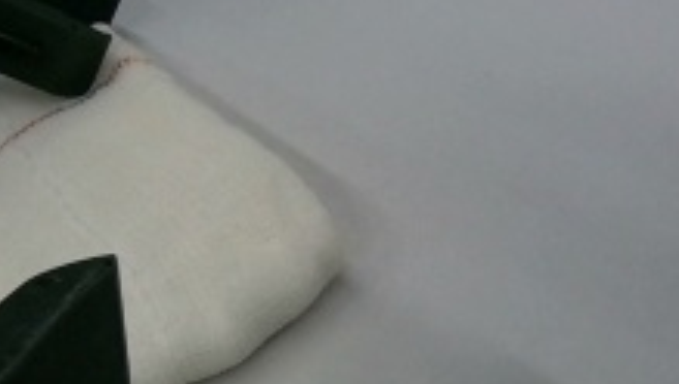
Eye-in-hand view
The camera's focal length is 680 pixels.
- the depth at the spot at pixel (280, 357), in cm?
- 15.3 cm
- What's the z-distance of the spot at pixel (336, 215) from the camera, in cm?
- 17.6 cm
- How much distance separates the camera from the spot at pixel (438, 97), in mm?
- 194 mm
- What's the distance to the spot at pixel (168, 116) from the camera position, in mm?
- 195 mm
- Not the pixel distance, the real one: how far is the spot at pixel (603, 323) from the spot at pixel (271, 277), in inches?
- 2.9 in
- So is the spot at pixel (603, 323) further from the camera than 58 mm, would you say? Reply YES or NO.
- YES
